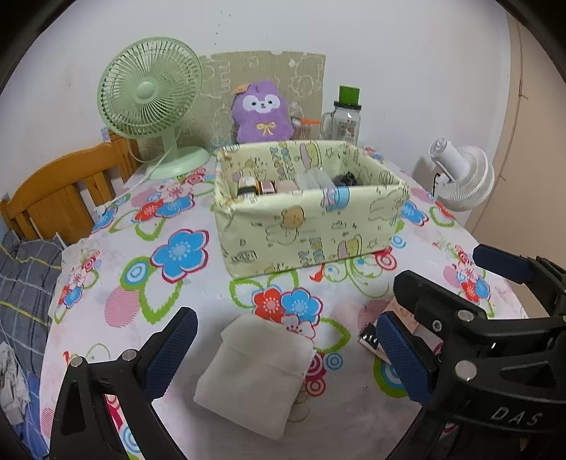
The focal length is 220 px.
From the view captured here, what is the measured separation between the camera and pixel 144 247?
0.871 ft

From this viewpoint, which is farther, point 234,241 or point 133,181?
point 133,181

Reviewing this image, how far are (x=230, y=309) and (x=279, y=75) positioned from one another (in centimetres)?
59.3

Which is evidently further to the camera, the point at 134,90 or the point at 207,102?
the point at 207,102

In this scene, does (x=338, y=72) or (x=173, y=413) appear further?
(x=338, y=72)

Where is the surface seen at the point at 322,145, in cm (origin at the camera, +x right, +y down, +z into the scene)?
(5.5, -15.1, 29.6)

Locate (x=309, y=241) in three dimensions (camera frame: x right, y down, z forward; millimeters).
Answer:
(23, -6, 209)

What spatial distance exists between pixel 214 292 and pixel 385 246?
0.210 m

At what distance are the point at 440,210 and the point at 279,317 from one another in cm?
38.7

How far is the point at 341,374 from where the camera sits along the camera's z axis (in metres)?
0.160

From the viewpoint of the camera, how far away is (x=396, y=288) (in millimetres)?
102

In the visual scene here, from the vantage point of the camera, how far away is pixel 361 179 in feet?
0.898

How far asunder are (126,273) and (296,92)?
1.967 ft

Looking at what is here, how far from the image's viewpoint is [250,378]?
14.0 cm

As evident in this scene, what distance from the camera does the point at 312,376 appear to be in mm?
159

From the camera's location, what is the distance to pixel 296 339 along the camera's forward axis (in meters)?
0.160

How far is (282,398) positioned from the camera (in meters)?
0.132

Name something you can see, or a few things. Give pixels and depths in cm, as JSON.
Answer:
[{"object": "folded white cloth", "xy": [256, 377], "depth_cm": 14.1}, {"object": "flowered tablecloth", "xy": [117, 283], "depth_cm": 21.6}, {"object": "fabric storage box", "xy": [311, 226], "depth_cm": 19.4}]
